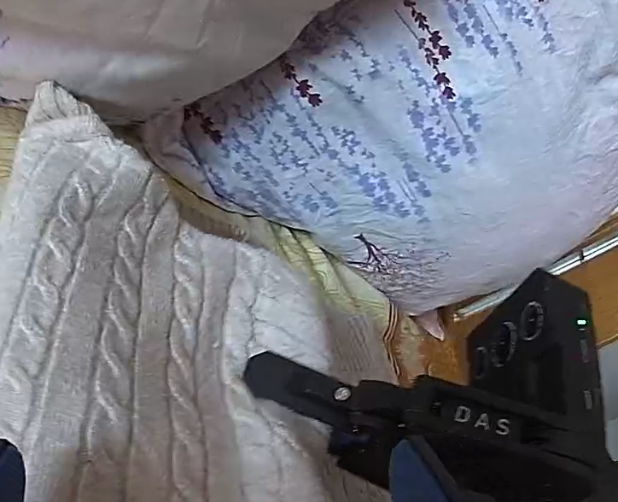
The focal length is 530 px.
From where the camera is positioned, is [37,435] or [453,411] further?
[453,411]

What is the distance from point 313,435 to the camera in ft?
0.698

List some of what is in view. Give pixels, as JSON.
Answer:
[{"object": "cream cable-knit sweater", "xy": [144, 434]}]

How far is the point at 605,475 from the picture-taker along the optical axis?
0.178 m

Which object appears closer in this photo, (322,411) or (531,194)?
(322,411)

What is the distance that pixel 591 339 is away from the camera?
0.723 feet

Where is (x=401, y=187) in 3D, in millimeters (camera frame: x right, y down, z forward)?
(69, -47, 381)

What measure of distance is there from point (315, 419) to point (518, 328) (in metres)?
0.112

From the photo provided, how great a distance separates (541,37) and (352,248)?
227 mm

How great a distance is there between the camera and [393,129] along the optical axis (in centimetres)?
33.9

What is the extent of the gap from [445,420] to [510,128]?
25.4cm

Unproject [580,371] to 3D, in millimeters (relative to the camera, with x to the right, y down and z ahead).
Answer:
(123, 49, 208)

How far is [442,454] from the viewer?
16.5 cm

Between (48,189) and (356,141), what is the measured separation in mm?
217

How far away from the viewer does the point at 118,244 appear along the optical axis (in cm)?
20.3

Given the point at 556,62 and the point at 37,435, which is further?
the point at 556,62

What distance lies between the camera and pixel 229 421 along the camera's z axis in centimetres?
19.6

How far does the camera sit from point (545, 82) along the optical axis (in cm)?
33.8
